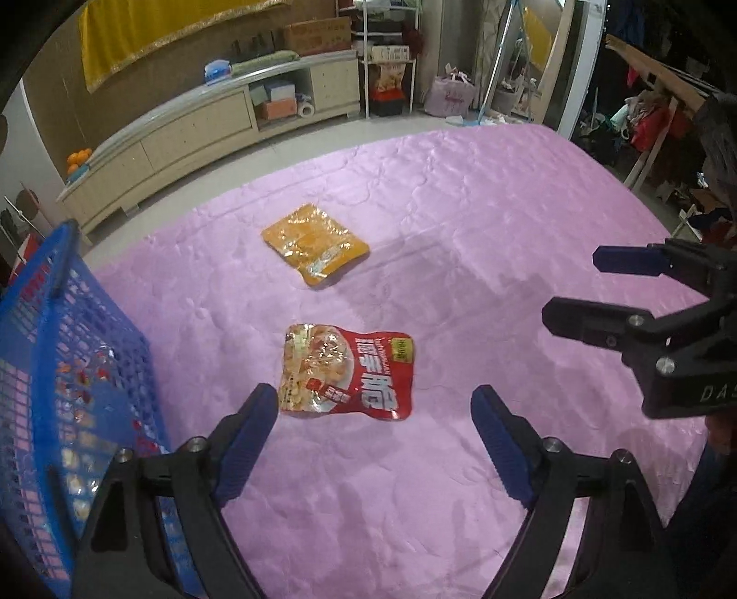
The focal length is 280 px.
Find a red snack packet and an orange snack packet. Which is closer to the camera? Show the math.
Red snack packet: pixel (348, 372), depth ~ 16.7 cm
Orange snack packet: pixel (316, 245), depth ~ 22.7 cm
Comparison: 16.7 < 22.7
Closer: red snack packet
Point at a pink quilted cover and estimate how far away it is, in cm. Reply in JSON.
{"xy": [460, 221], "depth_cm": 24.8}
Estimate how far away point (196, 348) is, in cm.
18.5
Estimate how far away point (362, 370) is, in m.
0.17
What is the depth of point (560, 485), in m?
0.05
